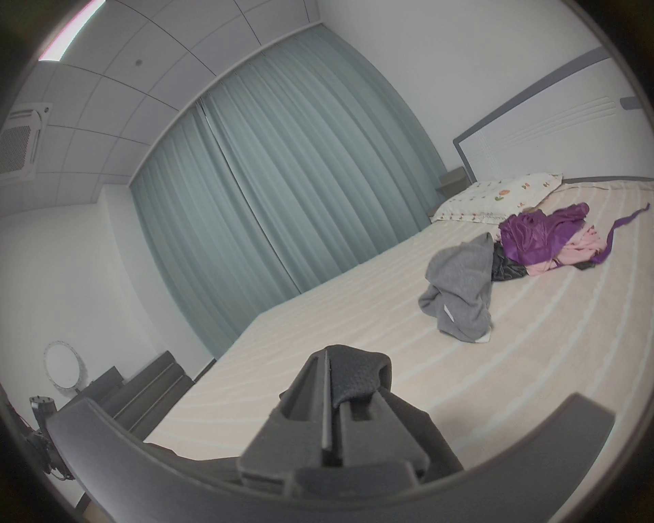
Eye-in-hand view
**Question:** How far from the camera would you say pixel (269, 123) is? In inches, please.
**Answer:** 51.6 inches.

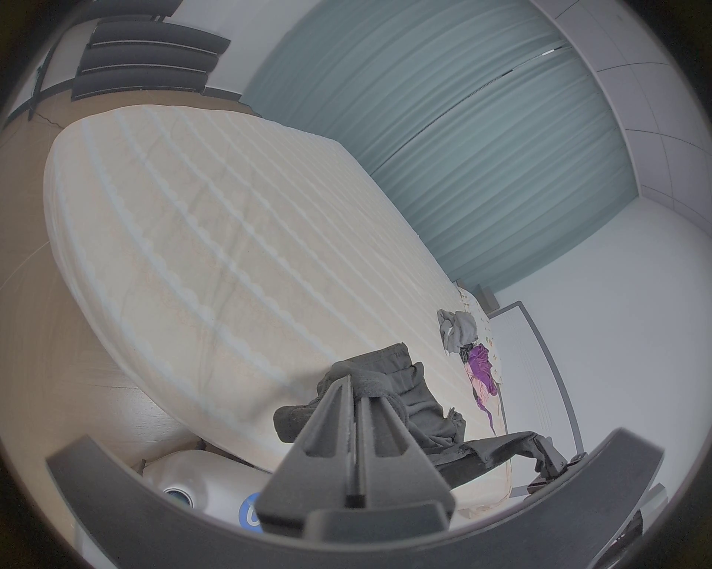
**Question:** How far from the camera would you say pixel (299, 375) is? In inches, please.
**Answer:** 9.3 inches.

